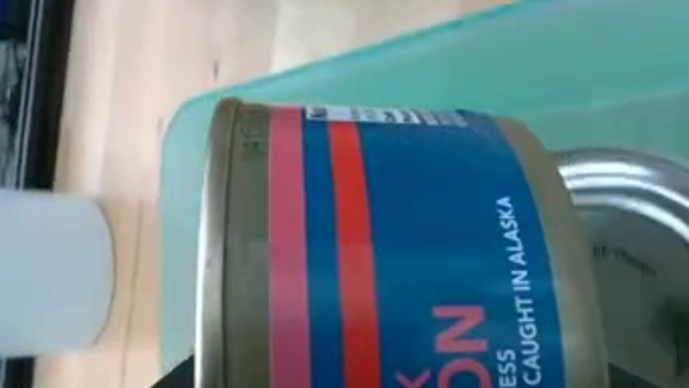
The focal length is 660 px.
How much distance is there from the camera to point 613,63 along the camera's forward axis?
0.612 ft

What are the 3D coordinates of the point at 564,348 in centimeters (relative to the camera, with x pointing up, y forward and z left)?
(-1.7, 7.3, -2.5)

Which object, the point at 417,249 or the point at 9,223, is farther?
the point at 9,223

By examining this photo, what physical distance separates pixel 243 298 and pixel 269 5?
0.247 meters

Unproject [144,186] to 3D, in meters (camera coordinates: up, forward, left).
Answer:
(0.004, 0.374, 0.115)

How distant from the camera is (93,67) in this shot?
42.4 cm

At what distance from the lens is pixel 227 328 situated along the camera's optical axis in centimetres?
7.0

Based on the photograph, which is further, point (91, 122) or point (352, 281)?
point (91, 122)

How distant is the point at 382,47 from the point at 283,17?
63 millimetres

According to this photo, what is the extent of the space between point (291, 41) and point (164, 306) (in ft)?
0.539

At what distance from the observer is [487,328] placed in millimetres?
73

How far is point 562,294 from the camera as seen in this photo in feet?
0.248

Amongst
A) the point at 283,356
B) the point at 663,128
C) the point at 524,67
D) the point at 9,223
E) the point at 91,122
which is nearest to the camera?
the point at 283,356

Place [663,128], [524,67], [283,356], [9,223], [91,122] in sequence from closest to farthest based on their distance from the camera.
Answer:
[283,356], [663,128], [524,67], [9,223], [91,122]

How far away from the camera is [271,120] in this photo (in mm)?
90

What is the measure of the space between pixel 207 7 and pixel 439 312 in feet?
0.965

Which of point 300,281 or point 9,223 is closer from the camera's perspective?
point 300,281

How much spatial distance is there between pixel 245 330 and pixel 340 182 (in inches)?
0.85

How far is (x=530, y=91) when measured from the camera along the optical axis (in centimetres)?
20.5

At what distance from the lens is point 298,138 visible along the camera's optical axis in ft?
0.282

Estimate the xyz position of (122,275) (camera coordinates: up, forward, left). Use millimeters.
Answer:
(-50, 388, 134)

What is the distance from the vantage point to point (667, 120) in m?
0.176
